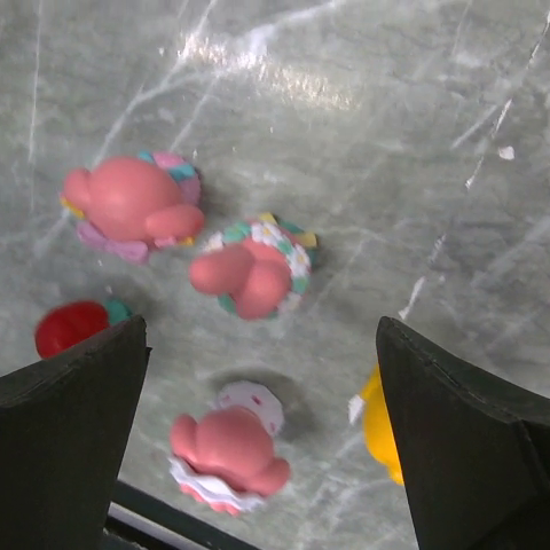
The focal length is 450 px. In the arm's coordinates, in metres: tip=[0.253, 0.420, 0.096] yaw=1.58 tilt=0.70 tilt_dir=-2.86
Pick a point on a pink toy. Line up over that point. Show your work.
Pink toy: at (226, 464)
Going straight down, the gripper lands at: (273, 312)
Offset right in the picture ≈ -0.024 m
Offset up in the picture ≈ -0.073 m
Picture right, in the arm's axes = (cos(yaw), sin(yaw)) = (cos(1.58), sin(1.58)) = (-0.009, 1.000)
Picture up, in the arm's axes = (-sin(yaw), cos(yaw)) = (-1.000, -0.009)
Move = offset right × picture right + offset up × picture up = -0.024 × (-0.009, 1.000) + (-0.073) × (-1.000, -0.009) = (0.073, -0.023) m
Goal = tip + move = (0.253, 0.420) + (0.073, -0.023) = (0.326, 0.397) m
Length of the move = √(0.073² + (-0.023)²) = 0.077 m
Already lined up (within 0.02 m)? 0.077 ≥ 0.02, so no
